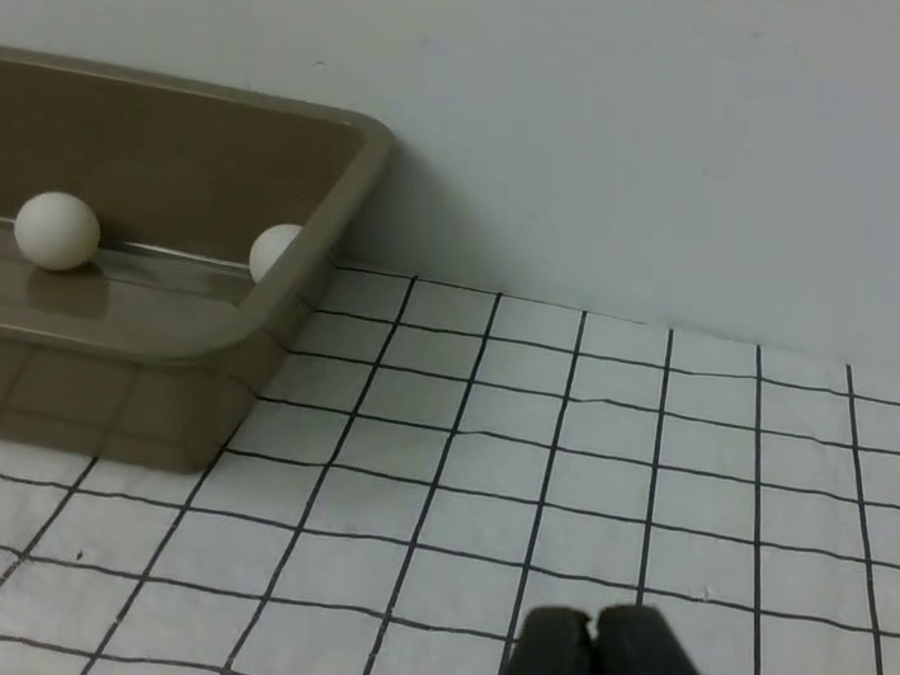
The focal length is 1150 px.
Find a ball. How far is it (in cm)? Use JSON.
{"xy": [59, 231], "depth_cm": 58.4}
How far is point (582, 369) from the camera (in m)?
0.592
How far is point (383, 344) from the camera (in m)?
0.590
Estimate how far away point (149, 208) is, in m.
0.622
